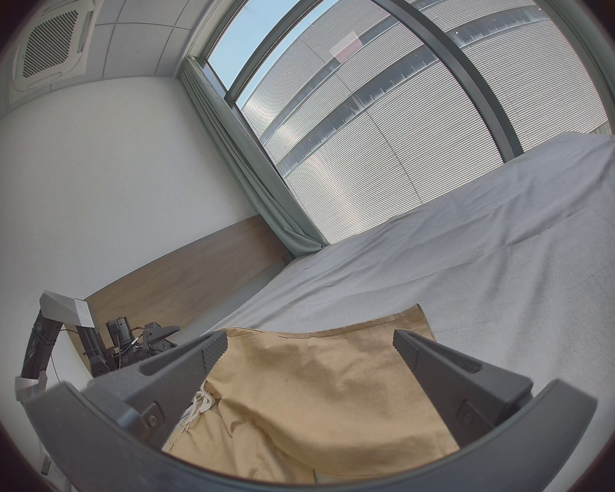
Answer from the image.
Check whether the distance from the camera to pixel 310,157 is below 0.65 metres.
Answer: No.
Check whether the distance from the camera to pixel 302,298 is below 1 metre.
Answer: Yes.
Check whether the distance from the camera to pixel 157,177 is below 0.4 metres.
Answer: No.
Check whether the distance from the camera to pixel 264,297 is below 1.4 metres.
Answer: Yes.
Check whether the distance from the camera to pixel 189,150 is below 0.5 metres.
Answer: No.
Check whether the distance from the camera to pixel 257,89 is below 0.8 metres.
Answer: No.
